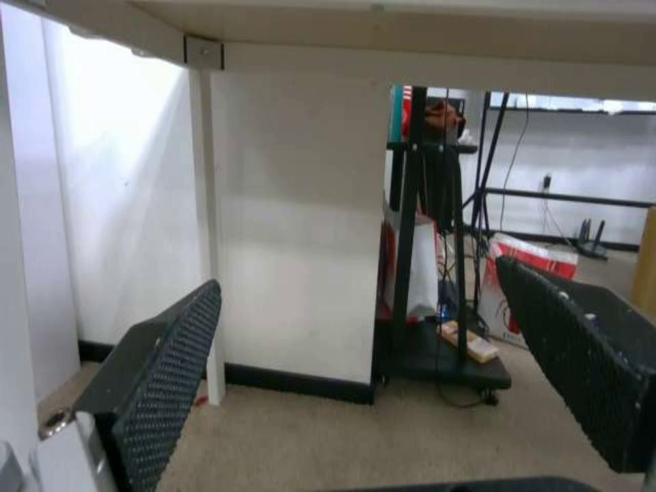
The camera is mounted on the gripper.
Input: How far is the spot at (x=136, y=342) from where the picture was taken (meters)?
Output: 0.082 m.
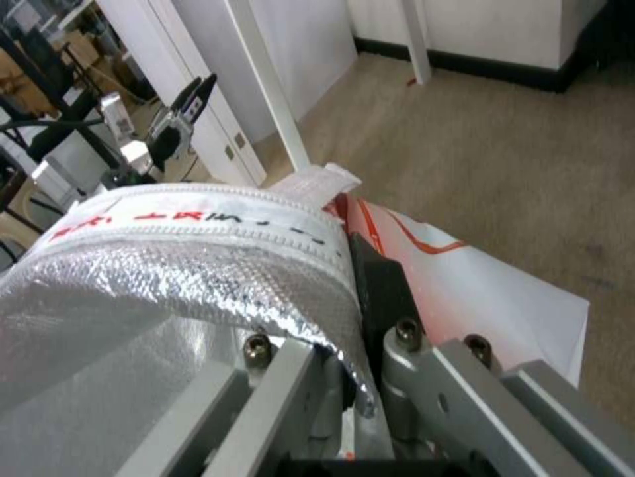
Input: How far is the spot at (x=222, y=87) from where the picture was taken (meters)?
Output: 1.314 m.
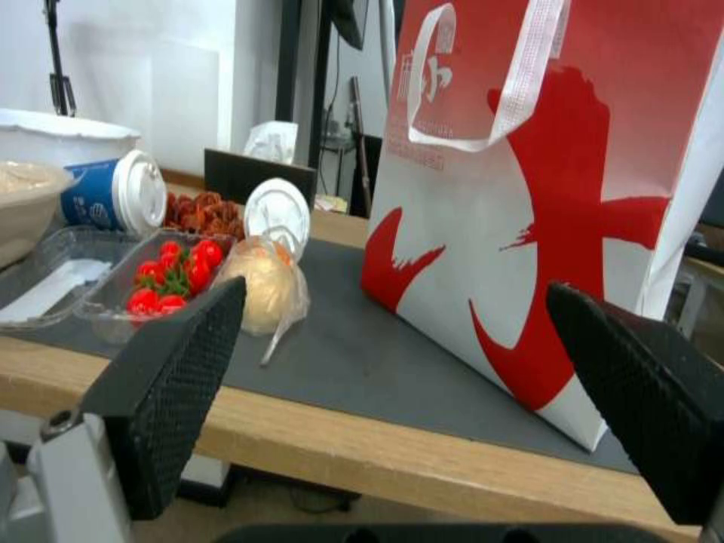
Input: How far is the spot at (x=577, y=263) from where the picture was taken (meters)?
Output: 0.272 m.
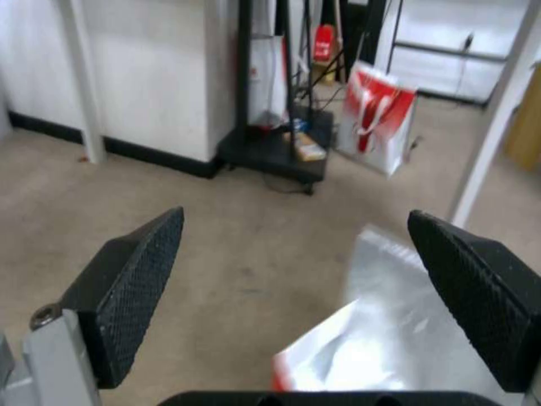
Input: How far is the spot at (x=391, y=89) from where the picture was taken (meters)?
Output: 1.126 m.
